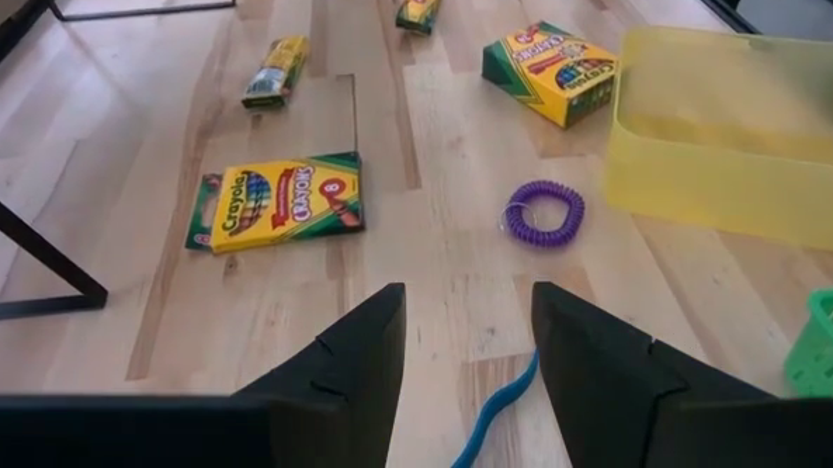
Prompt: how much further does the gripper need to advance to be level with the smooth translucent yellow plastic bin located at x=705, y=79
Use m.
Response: About 0.253 m

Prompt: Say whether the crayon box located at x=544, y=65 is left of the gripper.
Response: No

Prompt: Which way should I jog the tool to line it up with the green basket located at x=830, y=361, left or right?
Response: Right

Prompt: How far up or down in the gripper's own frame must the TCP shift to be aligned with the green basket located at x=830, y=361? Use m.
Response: Down 0.064 m

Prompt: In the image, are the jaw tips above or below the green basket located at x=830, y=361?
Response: Above

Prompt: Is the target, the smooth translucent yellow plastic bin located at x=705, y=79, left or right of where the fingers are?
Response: Right

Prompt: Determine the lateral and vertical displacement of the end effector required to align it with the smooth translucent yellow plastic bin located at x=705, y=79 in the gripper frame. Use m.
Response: Right 0.192 m and up 0.039 m

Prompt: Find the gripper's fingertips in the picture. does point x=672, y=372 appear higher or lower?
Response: Lower

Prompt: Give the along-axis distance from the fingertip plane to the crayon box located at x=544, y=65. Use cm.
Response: About 28.8 cm

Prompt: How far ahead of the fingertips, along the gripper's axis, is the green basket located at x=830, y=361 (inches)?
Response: About 2.3 in

